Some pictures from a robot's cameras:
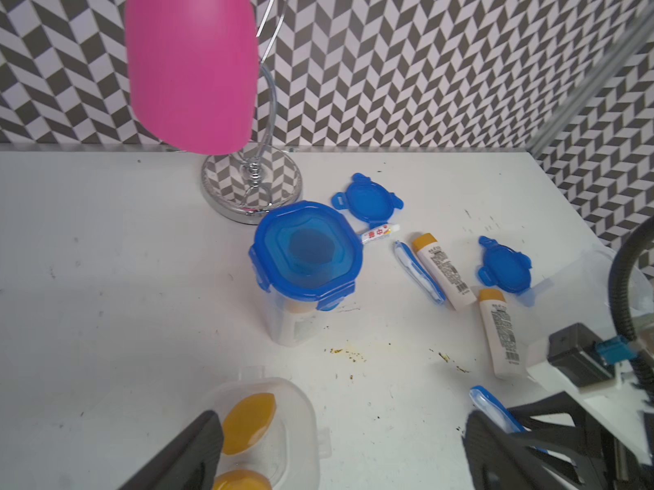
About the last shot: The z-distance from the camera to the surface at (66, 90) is thirty-seven centimetres.
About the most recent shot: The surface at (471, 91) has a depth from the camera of fifty-five centimetres.
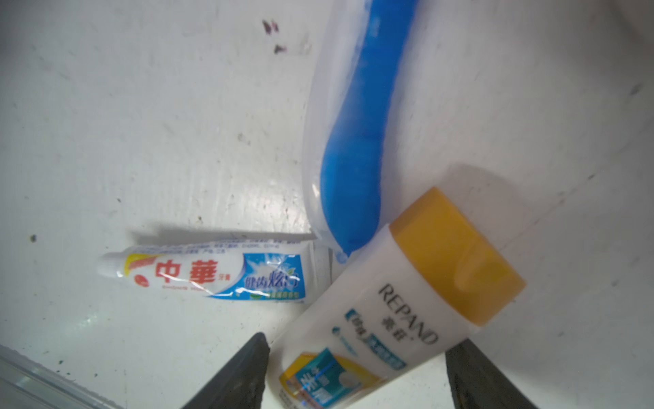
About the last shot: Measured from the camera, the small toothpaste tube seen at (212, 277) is nine centimetres away.
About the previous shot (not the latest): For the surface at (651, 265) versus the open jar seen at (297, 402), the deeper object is the surface at (651, 265).
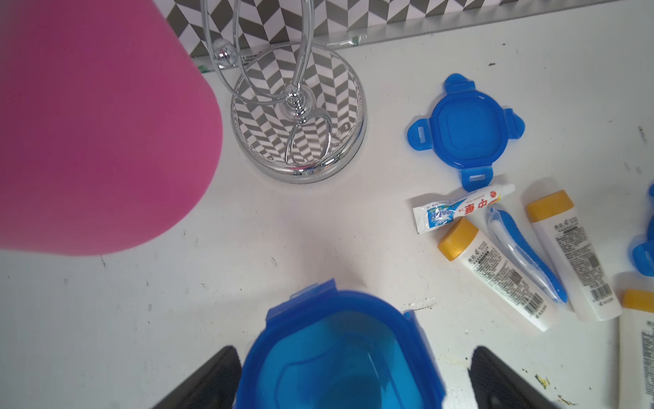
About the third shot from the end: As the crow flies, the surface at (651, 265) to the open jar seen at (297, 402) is seventy-four centimetres.
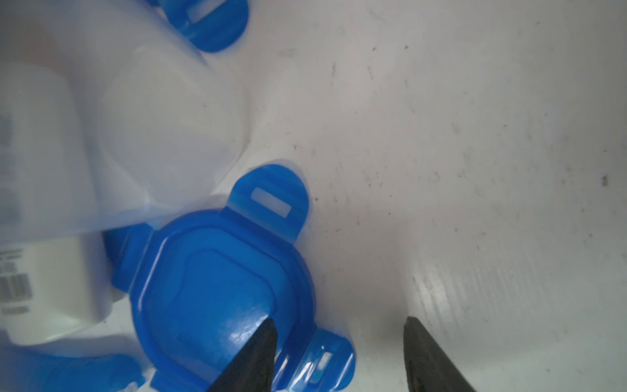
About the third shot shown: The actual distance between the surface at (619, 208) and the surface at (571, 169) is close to six centimetres.
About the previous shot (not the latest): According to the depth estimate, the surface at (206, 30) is twenty-six centimetres from the camera.
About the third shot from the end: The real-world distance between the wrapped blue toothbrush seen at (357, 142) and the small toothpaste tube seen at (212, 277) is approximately eight centimetres.
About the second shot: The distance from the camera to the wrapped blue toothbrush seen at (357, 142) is seven centimetres.
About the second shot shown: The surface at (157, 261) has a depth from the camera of nine centimetres.
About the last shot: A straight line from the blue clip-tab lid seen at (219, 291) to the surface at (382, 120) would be ten centimetres long.
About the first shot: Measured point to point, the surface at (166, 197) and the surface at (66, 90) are sixteen centimetres apart.
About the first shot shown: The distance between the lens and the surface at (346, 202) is forty-five centimetres.
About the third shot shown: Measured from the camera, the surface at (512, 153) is twenty-five centimetres away.
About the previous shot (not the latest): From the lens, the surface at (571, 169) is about twenty-four centimetres away.
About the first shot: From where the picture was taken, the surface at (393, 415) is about thirty centimetres away.
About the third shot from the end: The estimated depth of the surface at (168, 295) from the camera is twelve centimetres.
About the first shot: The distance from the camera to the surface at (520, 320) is forty centimetres.
